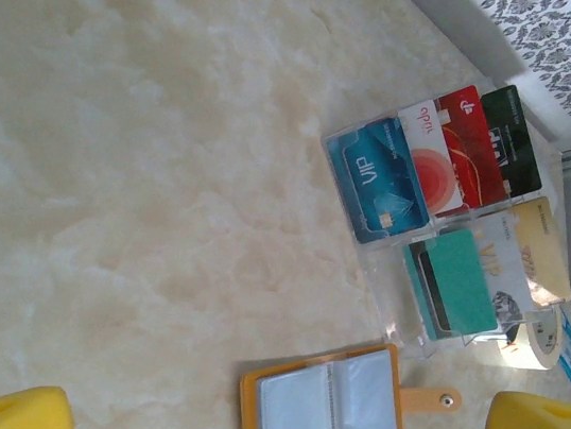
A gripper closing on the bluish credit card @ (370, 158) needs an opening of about 2.4 inches.
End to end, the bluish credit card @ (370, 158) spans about 3.5 inches.
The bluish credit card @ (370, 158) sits 12.8 inches from the camera.
